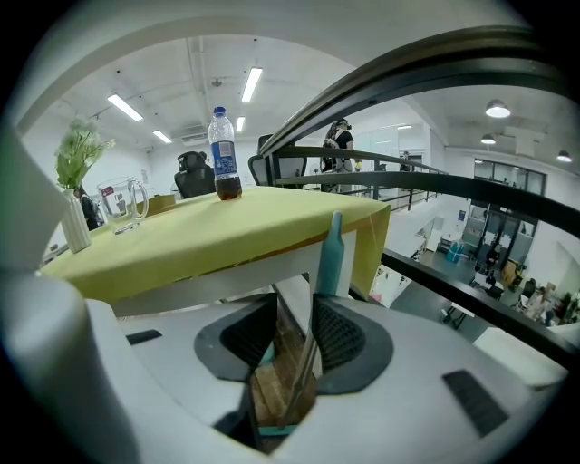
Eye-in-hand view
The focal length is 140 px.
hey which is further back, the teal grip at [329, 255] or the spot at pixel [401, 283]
The spot at pixel [401, 283].
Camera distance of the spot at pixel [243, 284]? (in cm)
About 10.3 centimetres.
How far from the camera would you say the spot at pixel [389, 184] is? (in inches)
About 8.9 inches.
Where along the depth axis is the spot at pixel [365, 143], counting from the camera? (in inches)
About 160.2 inches.
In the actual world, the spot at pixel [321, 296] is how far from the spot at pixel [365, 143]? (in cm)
About 558.6 centimetres.
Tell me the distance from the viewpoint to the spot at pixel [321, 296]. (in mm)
About 98 millimetres.
